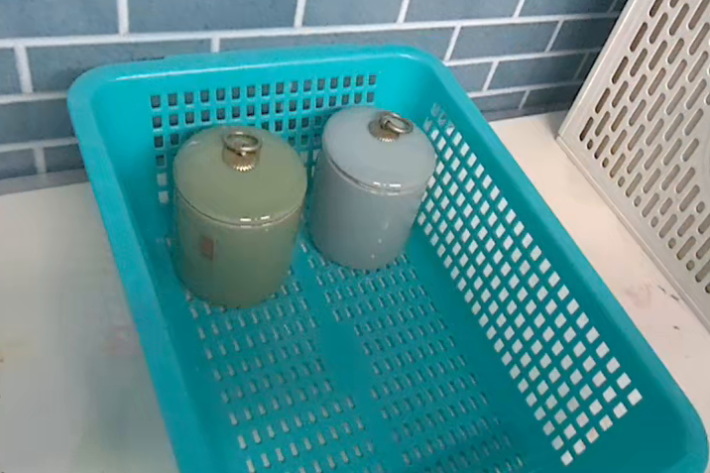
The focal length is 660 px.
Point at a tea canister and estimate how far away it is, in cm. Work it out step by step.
Position in the image: (241, 182)
Opposite edges: (175, 218), (302, 214)
Size in the image = √((302 - 175)² + (218 - 214)²) = 127 px
True size ≈ 7.6 cm
Depth = focal length · true size / size in the image = 660 · 7.6 / 127 = 39.5 cm
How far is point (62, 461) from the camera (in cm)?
36.9
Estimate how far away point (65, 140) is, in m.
0.50
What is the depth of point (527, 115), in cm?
72.1
